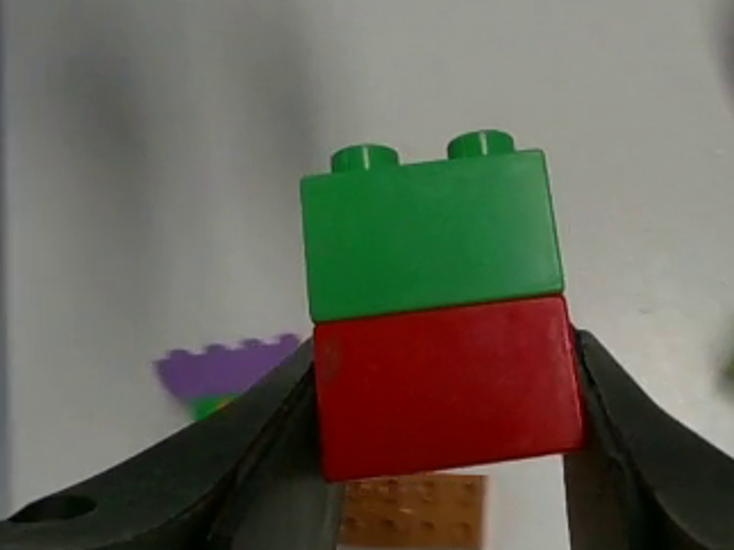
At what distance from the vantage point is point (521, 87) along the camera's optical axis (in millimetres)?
444

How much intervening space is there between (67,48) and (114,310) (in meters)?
0.155

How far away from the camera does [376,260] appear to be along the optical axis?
111 mm

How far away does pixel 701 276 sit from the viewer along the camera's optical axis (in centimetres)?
39.4

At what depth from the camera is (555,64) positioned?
44.5cm

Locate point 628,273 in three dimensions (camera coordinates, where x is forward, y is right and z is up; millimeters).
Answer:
(401, 121, 0)

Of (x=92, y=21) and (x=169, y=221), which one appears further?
(x=92, y=21)

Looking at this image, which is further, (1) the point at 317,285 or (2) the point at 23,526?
(1) the point at 317,285

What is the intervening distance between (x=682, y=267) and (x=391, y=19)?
201 millimetres

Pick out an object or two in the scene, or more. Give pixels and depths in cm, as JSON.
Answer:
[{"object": "red lego", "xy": [448, 376], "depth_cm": 10.7}, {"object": "green lego", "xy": [435, 230], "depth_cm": 11.1}]

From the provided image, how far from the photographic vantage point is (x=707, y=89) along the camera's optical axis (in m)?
0.424

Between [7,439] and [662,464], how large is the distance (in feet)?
1.299

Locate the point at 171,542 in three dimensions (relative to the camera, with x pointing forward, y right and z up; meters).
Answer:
(0.070, -0.014, -0.020)

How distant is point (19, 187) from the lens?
0.475 m

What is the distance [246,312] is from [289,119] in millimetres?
103

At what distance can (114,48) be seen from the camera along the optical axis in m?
0.495

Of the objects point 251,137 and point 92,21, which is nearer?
point 251,137

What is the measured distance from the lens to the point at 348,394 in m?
0.109
